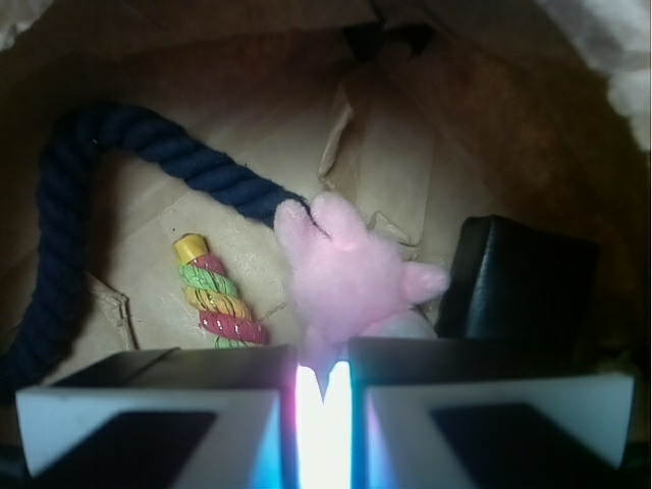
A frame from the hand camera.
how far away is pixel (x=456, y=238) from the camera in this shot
Estimated at 13.1 cm.

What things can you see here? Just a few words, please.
Blue rope, pink plush, striped twisted object, black item, gripper fingers.

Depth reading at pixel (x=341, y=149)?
Estimated at 13.7 cm.

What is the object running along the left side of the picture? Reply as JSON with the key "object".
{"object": "dark blue twisted rope"}

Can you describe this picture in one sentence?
A two-fingered gripper reaches over a pink fuzzy plush, a dark blue rope, a colourful striped twisted object and a black item, all lying on a crumpled brown paper-like surface.

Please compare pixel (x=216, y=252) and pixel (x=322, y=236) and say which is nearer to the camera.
Pixel (x=322, y=236), by the look of it.

